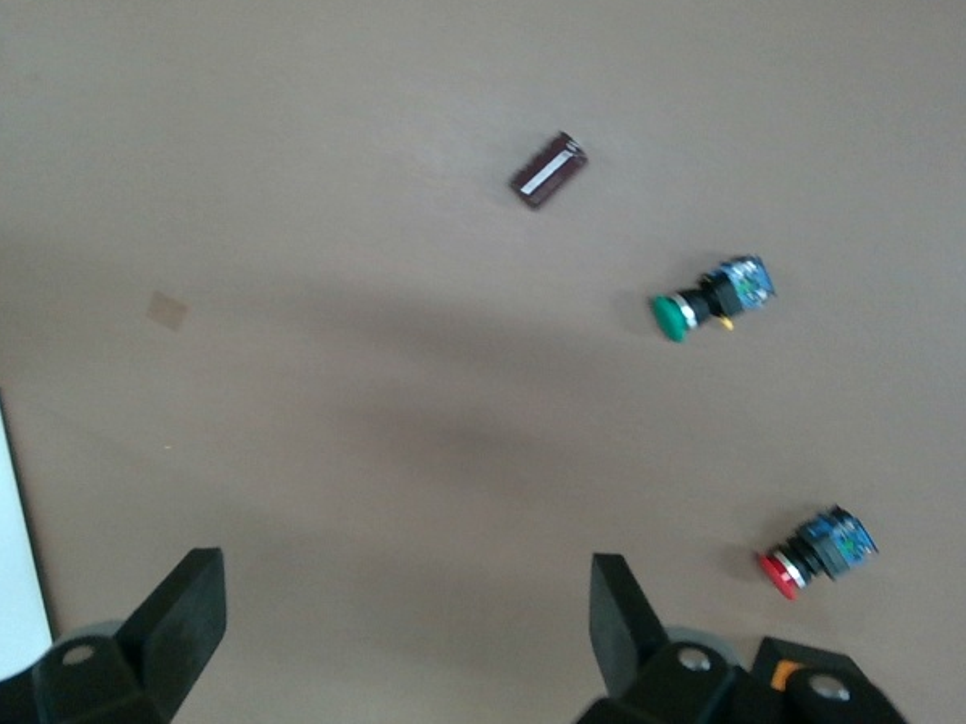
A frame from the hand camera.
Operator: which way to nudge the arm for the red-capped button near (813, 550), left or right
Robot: right
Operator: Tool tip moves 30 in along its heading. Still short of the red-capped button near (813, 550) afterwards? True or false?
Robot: False.
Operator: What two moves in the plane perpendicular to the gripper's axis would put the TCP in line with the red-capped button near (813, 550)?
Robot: 11.5 in right and 5.5 in down.
